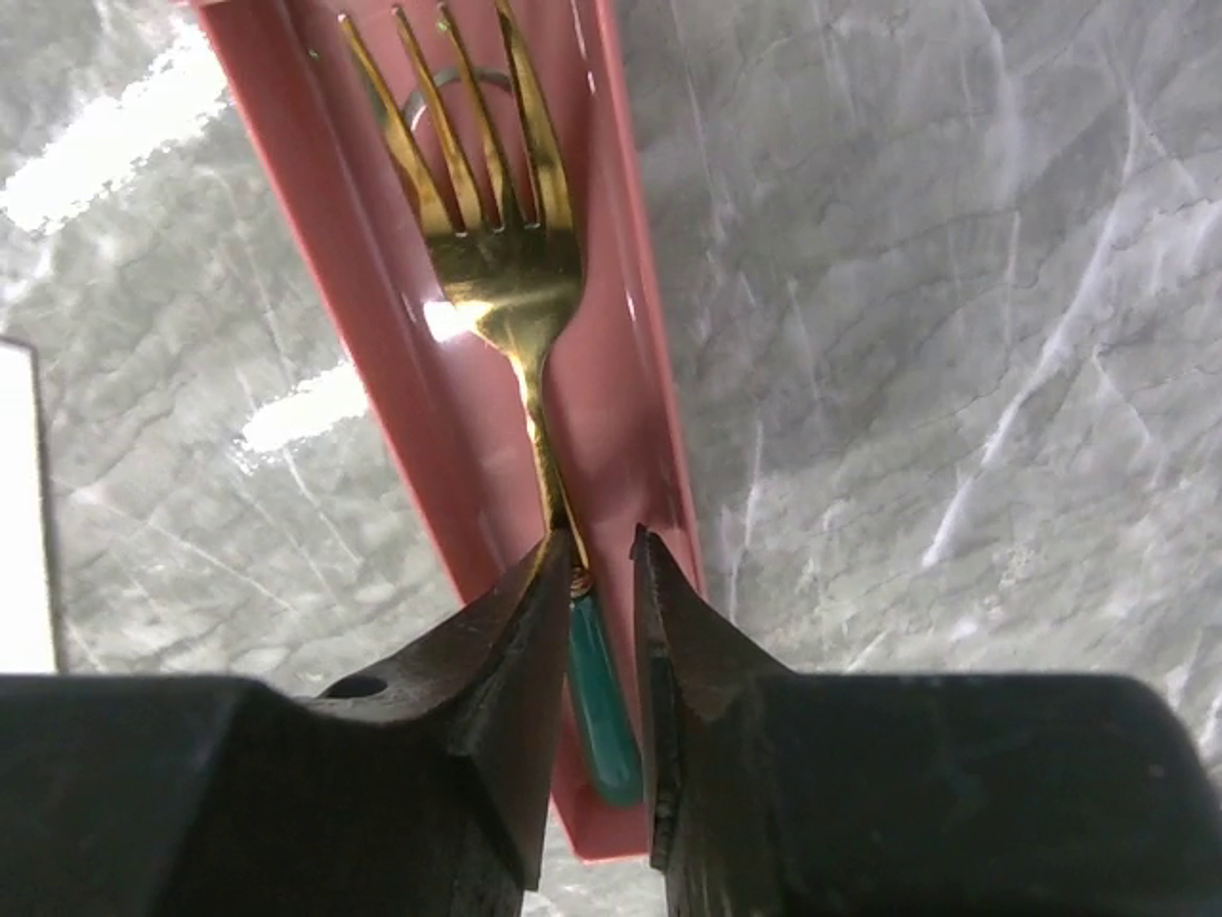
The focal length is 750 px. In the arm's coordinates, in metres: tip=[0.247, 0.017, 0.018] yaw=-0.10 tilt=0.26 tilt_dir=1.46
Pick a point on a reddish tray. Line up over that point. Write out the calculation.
Reddish tray: at (365, 344)
Going straight down, the gripper lands at: (600, 519)
Gap right in the picture ≈ -0.038 m
Gap up in the picture ≈ 0.044 m
Picture right, in the arm's axes = (cos(yaw), sin(yaw)) = (cos(-0.10), sin(-0.10)) = (0.995, -0.100)
Picture up, in the arm's axes = (-sin(yaw), cos(yaw)) = (0.100, 0.995)
Move = gap right * picture right + gap up * picture up = -0.038 * (0.995, -0.100) + 0.044 * (0.100, 0.995) = (-0.033, 0.048) m
Target = tip + move = (0.247, 0.017) + (-0.033, 0.048) = (0.214, 0.065) m
Distance to move = sqrt((-0.033)^2 + 0.048^2) = 0.058 m
Lined up to begin with (within 0.02 m)? 0.058 >= 0.02, so no
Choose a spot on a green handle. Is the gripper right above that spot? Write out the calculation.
Green handle: at (600, 698)
Going straight down, the gripper lands at: (600, 519)
Gap right in the picture ≈ -0.001 m
Gap up in the picture ≈ -0.044 m
Picture right, in the arm's axes = (cos(yaw), sin(yaw)) = (cos(-0.10), sin(-0.10)) = (0.995, -0.100)
Picture up, in the arm's axes = (-sin(yaw), cos(yaw)) = (0.100, 0.995)
Move = gap right * picture right + gap up * picture up = -0.001 * (0.995, -0.100) + (-0.044) * (0.100, 0.995) = (-0.005, -0.044) m
Target = tip + move = (0.247, 0.017) + (-0.005, -0.044) = (0.242, -0.027) m
Distance to move = sqrt((-0.005)^2 + (-0.044)^2) = 0.044 m
Lined up (within 0.02 m)? 0.044 >= 0.02, so no
